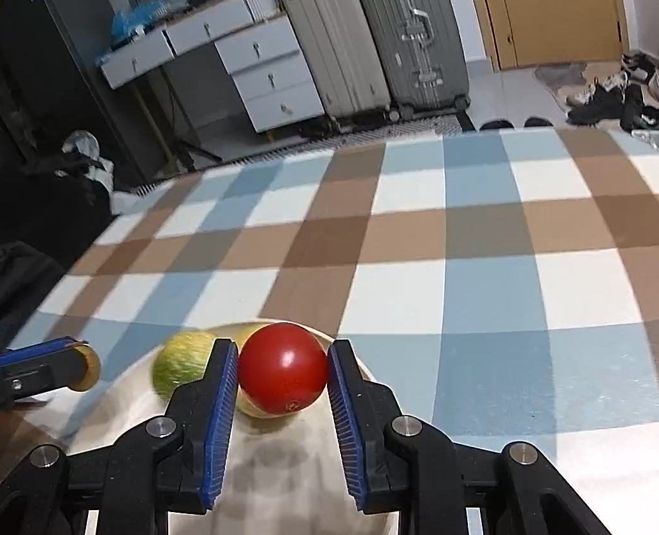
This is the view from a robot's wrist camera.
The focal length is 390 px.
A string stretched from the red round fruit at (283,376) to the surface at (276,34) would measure 67 inches.
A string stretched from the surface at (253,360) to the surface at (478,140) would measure 14 inches.
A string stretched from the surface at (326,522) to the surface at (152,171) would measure 87 inches.
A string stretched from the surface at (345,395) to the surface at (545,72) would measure 92 inches.
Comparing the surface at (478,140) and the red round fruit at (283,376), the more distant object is the surface at (478,140).
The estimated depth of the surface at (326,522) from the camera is 6 inches.
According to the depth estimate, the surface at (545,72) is 69 inches from the camera.
